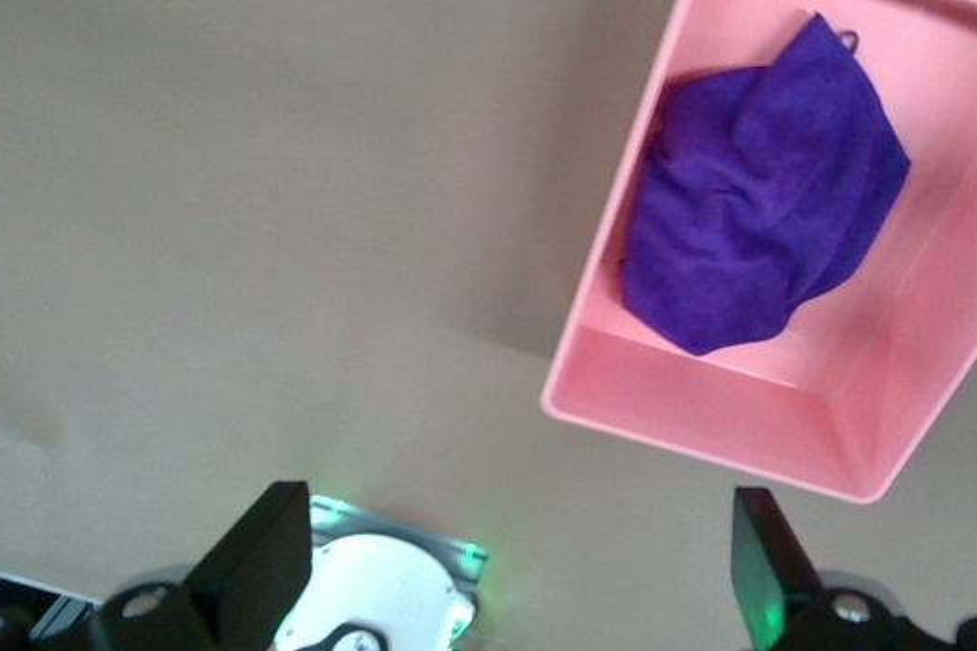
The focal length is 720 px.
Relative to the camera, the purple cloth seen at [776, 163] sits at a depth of 18.3in.
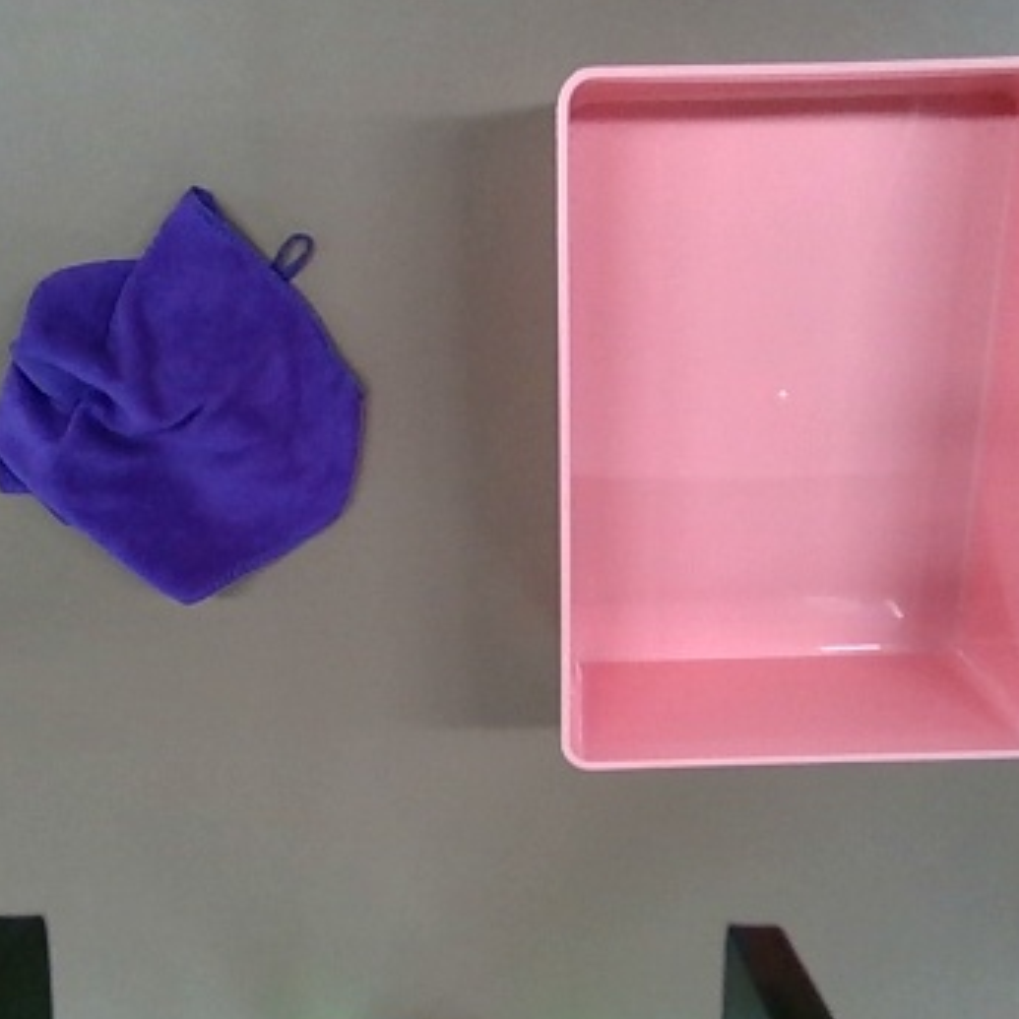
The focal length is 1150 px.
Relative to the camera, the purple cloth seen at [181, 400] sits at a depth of 23.0in.
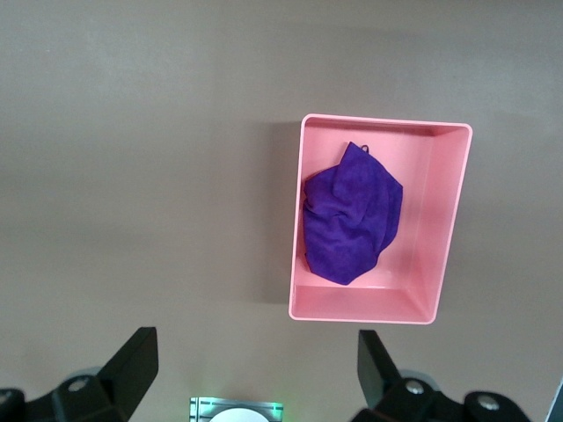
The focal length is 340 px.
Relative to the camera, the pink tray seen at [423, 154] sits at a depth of 22.9in.
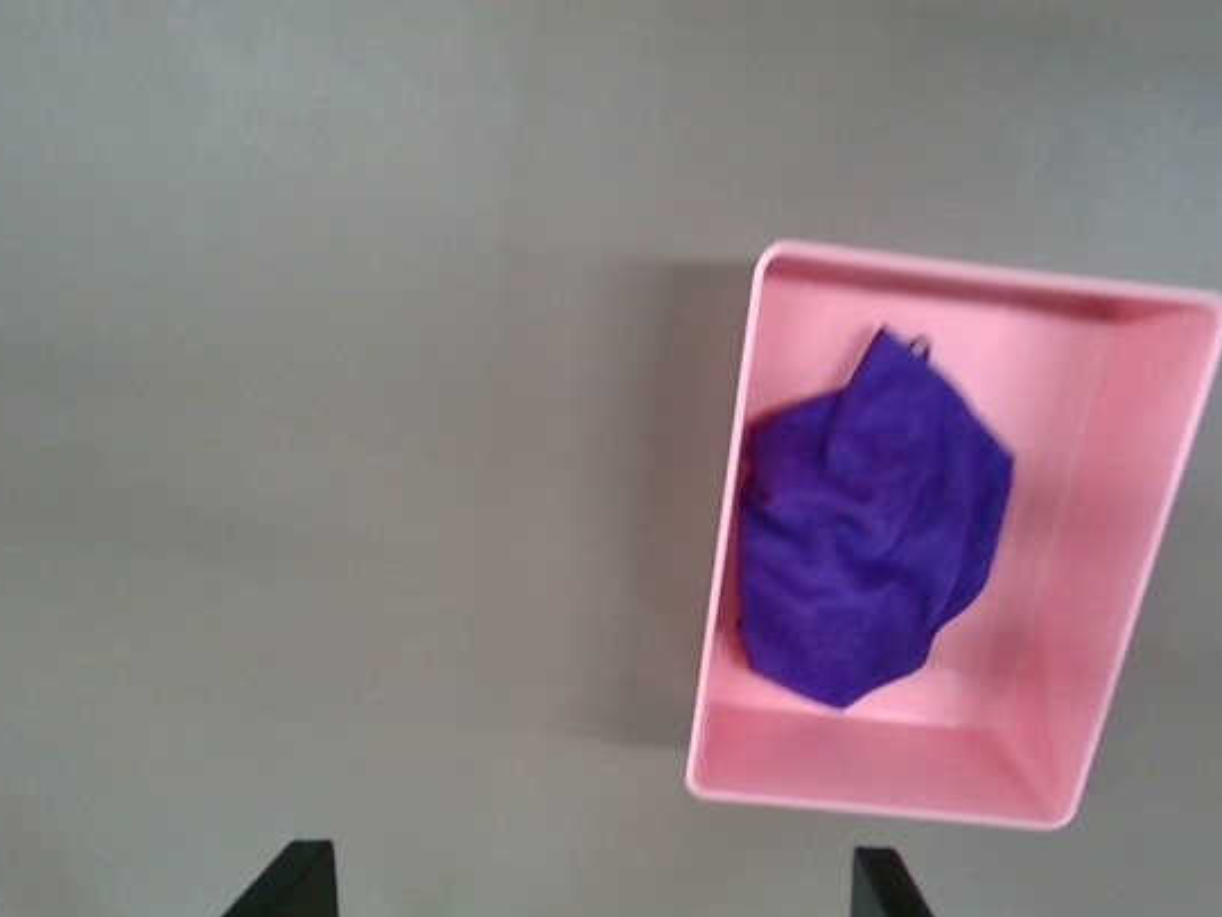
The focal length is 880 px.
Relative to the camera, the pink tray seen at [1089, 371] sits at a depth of 21.4in.
